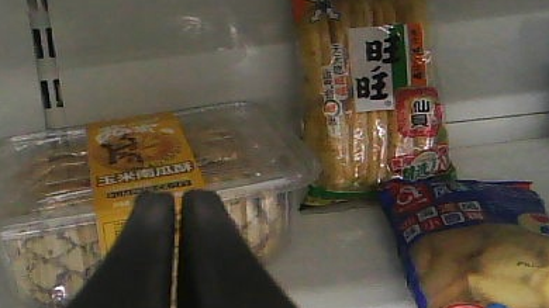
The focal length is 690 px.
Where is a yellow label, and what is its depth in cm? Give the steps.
Pixel: (140, 154)
Endpoints: (93, 188), (200, 172)
Size in pixels = √((200 − 93)² + (188 − 172)²) = 108 px
Physical size ≈ 7.2 cm
Distance from the camera = focal length × physical size / size in pixels = 690 × 7.2 / 108 = 46.0 cm
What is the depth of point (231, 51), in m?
0.641
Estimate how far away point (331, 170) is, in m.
0.587
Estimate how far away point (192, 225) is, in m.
0.101
